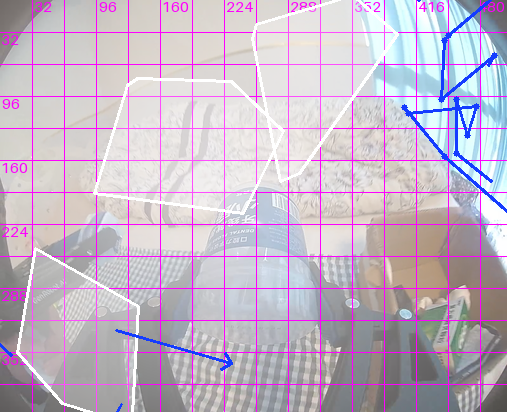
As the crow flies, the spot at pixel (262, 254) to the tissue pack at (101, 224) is 0.153 meters.
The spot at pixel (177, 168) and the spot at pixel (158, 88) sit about 0.822 meters from each other.
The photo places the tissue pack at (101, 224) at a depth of 0.140 meters.
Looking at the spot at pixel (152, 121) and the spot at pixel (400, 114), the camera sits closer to the spot at pixel (400, 114).
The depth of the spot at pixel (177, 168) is 0.724 meters.
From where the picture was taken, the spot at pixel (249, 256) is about 0.087 meters away.
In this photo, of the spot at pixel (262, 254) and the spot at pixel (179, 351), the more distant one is the spot at pixel (179, 351).
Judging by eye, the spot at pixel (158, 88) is 1.061 meters from the camera.
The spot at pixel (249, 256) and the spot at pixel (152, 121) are 0.987 meters apart.
